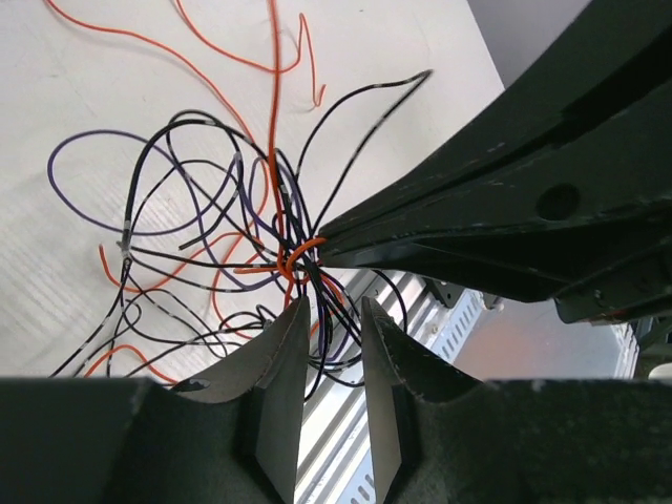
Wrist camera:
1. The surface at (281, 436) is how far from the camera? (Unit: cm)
8.6 centimeters, roughly.
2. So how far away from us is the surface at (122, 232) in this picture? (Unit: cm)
Depth: 25.1 centimeters.
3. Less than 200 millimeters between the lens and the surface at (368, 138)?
nope
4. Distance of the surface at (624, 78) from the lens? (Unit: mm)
Close to 84 millimeters.
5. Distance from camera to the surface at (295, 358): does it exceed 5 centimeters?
yep
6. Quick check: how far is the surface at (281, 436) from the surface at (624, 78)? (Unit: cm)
Around 10.3 centimeters.
